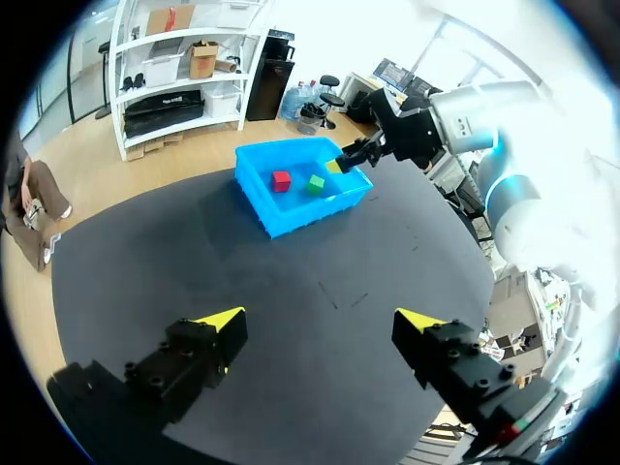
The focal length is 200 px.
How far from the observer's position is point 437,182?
99.86 inches

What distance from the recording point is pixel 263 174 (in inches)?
15.39

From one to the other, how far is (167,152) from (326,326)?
1.703 metres

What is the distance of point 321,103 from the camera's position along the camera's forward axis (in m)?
1.987

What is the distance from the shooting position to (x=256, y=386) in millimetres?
201

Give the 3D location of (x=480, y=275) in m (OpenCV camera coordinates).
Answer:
(0.573, 0.137, 0.546)

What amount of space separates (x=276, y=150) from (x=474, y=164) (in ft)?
6.042

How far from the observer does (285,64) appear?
1.314 metres

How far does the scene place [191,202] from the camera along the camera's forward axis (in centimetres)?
30.5

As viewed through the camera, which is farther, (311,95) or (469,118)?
(311,95)

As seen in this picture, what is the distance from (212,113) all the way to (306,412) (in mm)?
1880

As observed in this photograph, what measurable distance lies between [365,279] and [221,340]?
0.312m

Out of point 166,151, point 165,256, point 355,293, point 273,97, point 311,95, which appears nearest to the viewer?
point 165,256

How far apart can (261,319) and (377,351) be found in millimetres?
194

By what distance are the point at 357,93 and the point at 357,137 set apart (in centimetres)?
75.3

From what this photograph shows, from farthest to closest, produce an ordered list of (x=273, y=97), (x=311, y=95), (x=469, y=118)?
1. (x=311, y=95)
2. (x=273, y=97)
3. (x=469, y=118)

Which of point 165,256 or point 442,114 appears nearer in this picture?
point 442,114

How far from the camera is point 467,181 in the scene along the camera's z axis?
1406mm

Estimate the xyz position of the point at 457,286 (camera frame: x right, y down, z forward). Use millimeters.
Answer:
(382, 136, 458)

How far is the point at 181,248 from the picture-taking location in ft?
0.848

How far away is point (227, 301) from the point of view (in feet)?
0.817

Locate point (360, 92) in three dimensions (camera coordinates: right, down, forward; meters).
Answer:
(0.579, -2.014, 2.284)

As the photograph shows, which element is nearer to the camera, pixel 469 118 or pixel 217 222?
pixel 469 118
